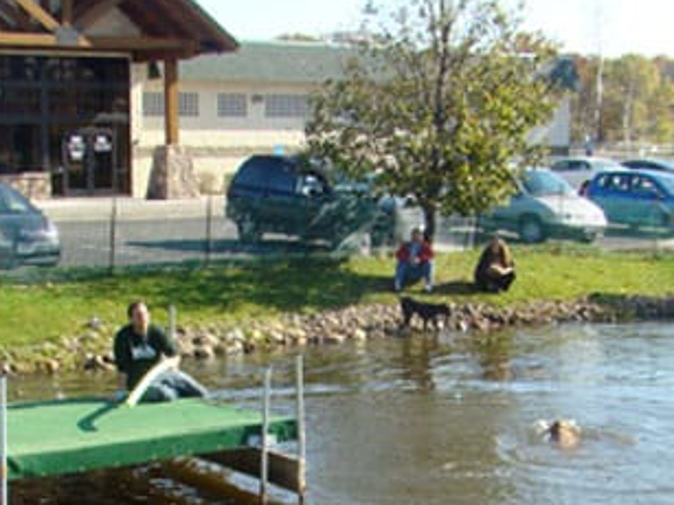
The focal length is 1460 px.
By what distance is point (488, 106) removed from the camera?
28239mm

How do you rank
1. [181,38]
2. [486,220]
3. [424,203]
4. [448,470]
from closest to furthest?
[448,470], [424,203], [486,220], [181,38]

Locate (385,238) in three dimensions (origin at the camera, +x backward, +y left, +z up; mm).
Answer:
(-30243, -998, 291)

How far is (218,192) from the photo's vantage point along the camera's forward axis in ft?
155

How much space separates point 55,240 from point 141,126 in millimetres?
21037

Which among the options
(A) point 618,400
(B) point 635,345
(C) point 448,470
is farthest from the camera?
(B) point 635,345

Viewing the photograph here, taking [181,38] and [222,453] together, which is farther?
[181,38]

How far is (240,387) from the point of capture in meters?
20.4

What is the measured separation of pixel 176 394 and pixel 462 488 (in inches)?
135

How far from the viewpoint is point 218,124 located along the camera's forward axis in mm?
51131

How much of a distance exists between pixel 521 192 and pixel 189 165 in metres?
15.9

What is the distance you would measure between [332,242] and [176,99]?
16.4 meters

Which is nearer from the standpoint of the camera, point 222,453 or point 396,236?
point 222,453

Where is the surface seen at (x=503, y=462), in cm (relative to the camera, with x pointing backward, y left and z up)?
(-1520, -174, -219)

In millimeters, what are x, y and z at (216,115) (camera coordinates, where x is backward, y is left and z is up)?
(-51142, 4215, 4780)

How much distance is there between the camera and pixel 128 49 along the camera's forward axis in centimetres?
4238

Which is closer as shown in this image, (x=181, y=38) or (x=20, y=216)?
(x=20, y=216)

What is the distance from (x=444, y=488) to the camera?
1413cm

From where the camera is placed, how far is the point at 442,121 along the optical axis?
28.6 m

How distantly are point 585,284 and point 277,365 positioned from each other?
9.04 metres

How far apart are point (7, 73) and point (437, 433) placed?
1134 inches

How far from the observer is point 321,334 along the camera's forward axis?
25.2 meters

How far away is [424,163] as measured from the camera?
28314mm
